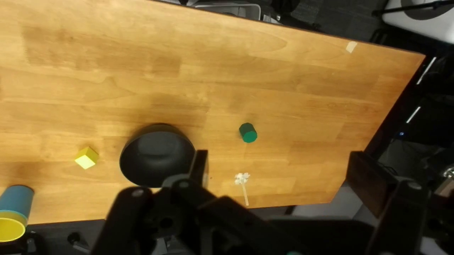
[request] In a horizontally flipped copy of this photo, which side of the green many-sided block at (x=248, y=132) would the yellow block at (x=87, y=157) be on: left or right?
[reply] Right.
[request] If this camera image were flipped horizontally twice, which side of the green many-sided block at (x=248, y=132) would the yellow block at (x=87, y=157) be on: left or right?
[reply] Left.
